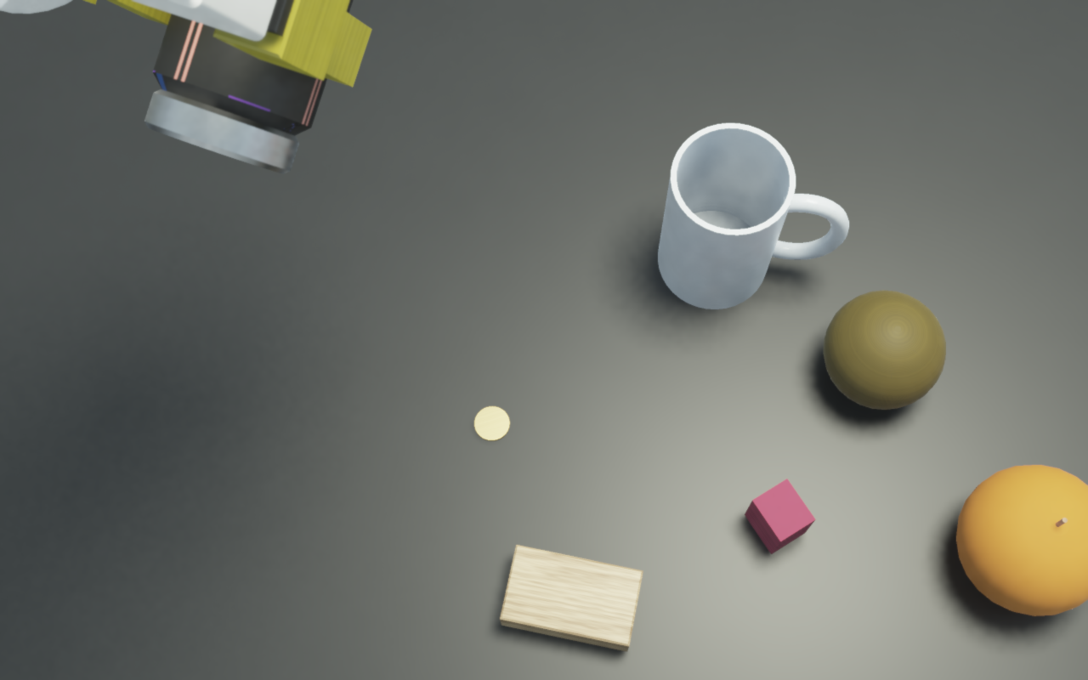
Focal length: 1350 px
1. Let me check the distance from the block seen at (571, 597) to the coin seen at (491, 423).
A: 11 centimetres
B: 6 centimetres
A
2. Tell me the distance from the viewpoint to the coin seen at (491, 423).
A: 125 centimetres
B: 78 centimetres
B
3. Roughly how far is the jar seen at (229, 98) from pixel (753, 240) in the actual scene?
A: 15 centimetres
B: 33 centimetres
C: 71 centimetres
B
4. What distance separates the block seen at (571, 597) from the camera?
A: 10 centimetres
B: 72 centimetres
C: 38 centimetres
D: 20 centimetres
B
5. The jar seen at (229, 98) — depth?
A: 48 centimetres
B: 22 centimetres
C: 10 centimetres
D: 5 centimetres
A
